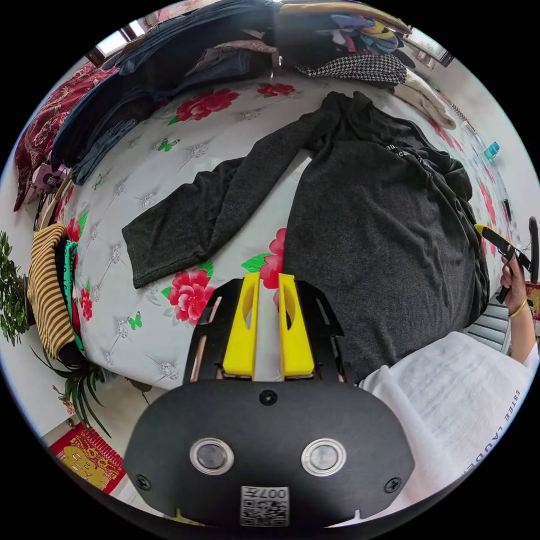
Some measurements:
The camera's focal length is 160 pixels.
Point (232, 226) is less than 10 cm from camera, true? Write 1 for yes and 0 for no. 0
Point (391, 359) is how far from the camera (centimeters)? Around 21.0 cm
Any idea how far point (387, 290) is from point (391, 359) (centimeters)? Around 12.8 cm
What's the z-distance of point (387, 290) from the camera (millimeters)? Around 221 mm
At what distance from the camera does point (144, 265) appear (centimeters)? Around 22.9 cm
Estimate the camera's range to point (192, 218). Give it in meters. Around 0.230 m
